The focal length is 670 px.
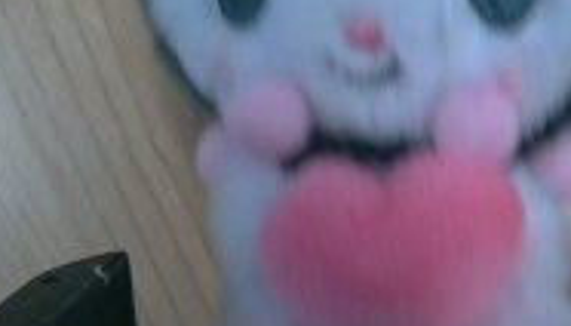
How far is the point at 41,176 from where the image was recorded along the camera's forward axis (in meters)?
0.13

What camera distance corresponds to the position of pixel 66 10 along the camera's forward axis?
132 mm

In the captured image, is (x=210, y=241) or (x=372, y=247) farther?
(x=210, y=241)

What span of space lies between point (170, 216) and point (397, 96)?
0.191 ft

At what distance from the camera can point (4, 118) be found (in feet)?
0.44

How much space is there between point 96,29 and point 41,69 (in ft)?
0.04

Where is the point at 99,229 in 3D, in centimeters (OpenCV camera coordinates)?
(-3.4, 1.3, 13.0)

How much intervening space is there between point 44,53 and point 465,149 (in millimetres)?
86

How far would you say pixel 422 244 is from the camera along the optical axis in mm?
84

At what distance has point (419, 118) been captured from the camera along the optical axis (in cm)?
8.2

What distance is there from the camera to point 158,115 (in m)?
0.13

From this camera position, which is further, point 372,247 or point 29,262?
point 29,262

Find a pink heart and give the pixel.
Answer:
(394, 259)

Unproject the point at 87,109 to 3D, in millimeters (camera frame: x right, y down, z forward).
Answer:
(-36, -9, 131)

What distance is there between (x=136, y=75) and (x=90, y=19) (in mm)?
13

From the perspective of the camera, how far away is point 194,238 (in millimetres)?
128

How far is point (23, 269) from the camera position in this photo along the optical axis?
0.13 meters
